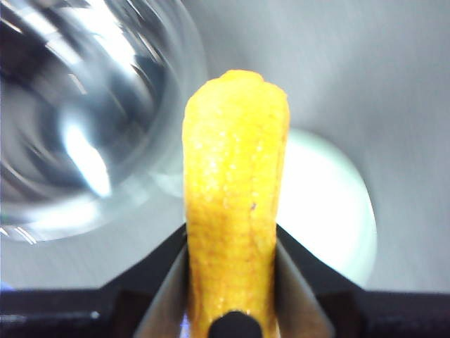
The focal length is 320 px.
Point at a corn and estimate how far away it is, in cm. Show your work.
Pixel: (235, 211)
Edges: (185, 203), (277, 203)
Size in the image = 277 - 185 = 92 px
Real size ≈ 2.9 cm
Distance = focal length × real size / size in the image = 320 × 2.9 / 92 = 10.1 cm
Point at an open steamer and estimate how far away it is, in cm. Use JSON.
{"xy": [69, 120], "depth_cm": 32.5}
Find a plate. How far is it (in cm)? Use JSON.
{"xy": [338, 204], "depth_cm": 36.0}
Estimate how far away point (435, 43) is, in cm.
38.4
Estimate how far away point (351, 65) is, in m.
0.38
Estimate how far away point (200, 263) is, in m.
0.10
